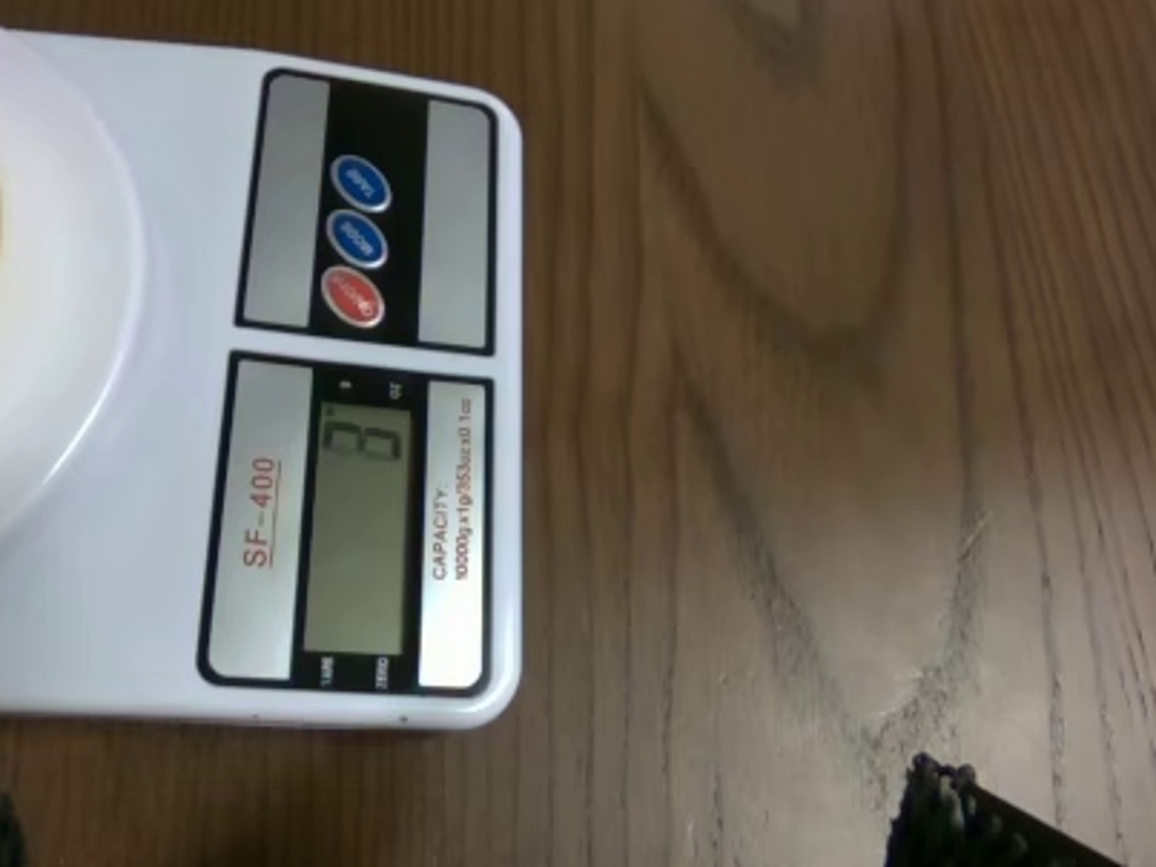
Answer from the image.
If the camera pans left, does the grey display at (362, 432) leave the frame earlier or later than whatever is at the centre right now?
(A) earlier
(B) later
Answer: B
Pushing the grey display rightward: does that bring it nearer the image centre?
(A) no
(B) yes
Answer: B
